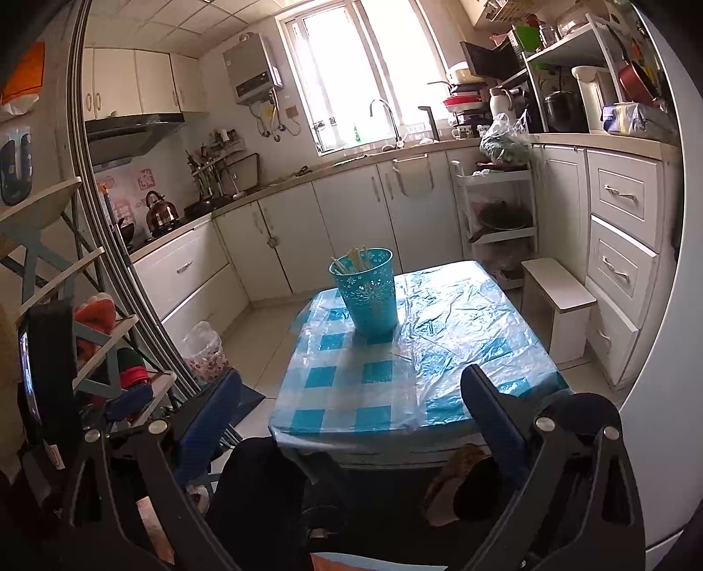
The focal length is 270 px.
(1) Distance of the spot at pixel 263,199 from the lens?
A) 1.51m
B) 2.31m
Solution: A
(2) What's the z-distance of the spot at pixel 379,241 from the camera?
A) 0.80m
B) 2.97m
C) 1.54m
D) 5.72m
Solution: C
(3) How much depth separates the spot at pixel 232,497 from the spot at pixel 133,238?
A) 0.44m
B) 0.70m
C) 1.13m
D) 1.81m
Solution: C
(4) Estimate the distance between the camera and the spot at pixel 233,308.
A) 1.04m
B) 1.75m
Solution: B
(5) Of the spot at pixel 226,195 and the spot at pixel 352,261, which is a longer way from the camera?
A) the spot at pixel 226,195
B) the spot at pixel 352,261
Solution: A
